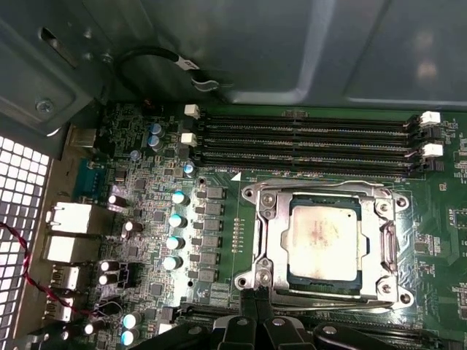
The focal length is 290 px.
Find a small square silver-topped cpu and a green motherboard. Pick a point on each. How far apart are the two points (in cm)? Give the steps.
Small square silver-topped cpu: at (319, 240), depth ≈ 17.0 cm
Green motherboard: at (432, 229), depth ≈ 17.2 cm
Gap across the image ≈ 6.9 cm
Depth gap = 17.2 - 17.0 = 0.2 cm
Total distance = √(gap across the image² + depth gap²) = √(6.9² + 0.2²) = 6.9 cm
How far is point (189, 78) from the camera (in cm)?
18.3
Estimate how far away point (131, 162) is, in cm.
20.3
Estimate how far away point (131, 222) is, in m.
0.18
